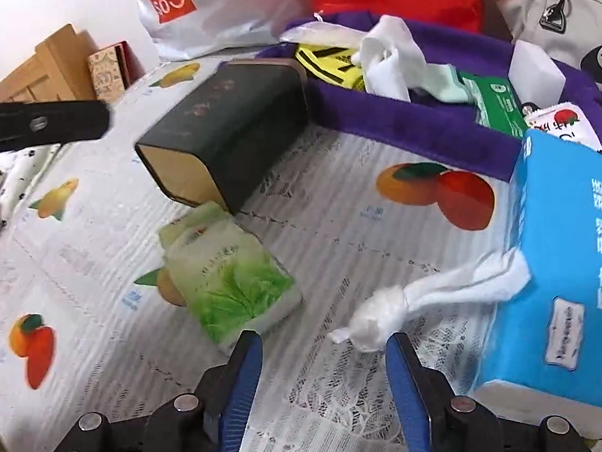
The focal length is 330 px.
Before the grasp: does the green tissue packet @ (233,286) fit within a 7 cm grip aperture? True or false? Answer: True
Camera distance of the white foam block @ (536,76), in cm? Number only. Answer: 22.1
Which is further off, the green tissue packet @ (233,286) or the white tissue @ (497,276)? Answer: green tissue packet
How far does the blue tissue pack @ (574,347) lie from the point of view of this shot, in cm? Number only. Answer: 9.3
